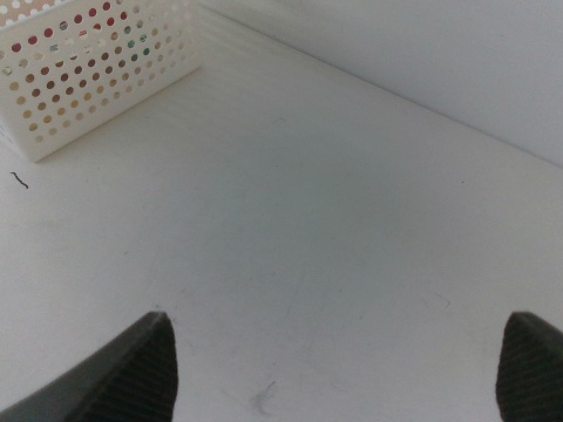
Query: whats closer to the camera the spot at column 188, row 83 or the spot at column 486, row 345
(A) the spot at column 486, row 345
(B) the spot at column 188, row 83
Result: A
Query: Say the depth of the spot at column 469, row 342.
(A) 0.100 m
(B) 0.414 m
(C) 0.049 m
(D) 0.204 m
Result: B
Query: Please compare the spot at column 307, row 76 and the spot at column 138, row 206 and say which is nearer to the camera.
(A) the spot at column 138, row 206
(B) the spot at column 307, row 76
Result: A
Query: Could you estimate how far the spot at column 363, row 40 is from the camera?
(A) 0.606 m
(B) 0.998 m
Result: A
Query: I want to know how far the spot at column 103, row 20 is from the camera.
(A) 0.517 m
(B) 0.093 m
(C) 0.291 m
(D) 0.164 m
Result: A
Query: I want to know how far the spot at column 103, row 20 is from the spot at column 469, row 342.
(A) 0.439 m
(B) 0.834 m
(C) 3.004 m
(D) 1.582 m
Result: A
